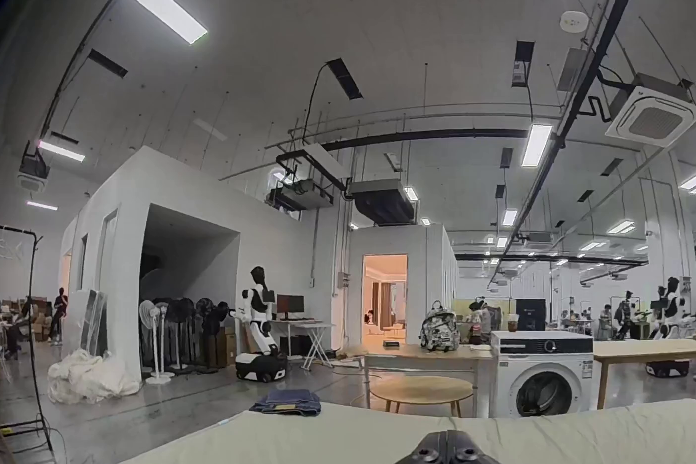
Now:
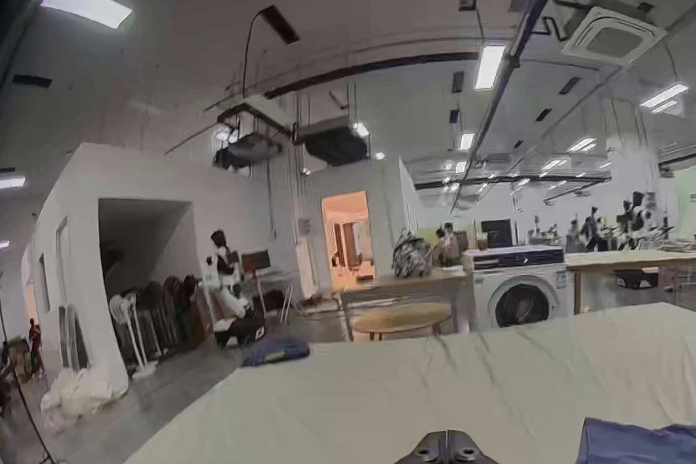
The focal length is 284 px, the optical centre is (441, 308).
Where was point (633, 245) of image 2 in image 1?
[665, 332]
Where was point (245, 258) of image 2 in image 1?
[281, 299]
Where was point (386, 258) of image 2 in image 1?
[417, 325]
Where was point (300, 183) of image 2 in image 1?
[345, 237]
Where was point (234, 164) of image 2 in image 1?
[285, 206]
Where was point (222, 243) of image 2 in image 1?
[260, 280]
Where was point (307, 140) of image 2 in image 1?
[358, 197]
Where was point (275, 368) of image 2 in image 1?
[283, 418]
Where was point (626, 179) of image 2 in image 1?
[662, 263]
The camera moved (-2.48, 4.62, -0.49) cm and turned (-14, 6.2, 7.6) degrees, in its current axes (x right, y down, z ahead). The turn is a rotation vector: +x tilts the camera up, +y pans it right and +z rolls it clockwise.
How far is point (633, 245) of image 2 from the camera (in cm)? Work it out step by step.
In image 1: (665, 332)
Lens distortion: too large to triangulate
Depth by eye: about 389.6 cm
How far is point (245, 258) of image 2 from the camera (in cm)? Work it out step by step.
In image 1: (281, 299)
Lens distortion: too large to triangulate
Depth by eye: about 445.0 cm
